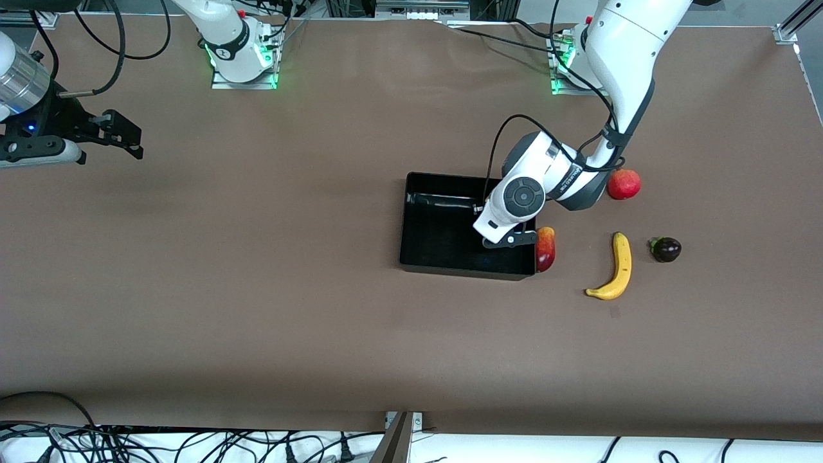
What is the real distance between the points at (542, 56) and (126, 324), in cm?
137.3
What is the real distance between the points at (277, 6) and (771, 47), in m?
2.10
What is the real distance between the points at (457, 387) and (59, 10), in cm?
95.0
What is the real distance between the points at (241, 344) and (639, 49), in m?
1.01
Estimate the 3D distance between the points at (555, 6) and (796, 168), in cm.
150.1
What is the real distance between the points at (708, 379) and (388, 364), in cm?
76.0
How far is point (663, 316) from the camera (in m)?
1.04
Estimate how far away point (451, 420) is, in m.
0.96
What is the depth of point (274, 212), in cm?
113.0
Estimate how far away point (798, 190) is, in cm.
115.2
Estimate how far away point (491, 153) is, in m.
1.19
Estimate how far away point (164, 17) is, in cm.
134.3
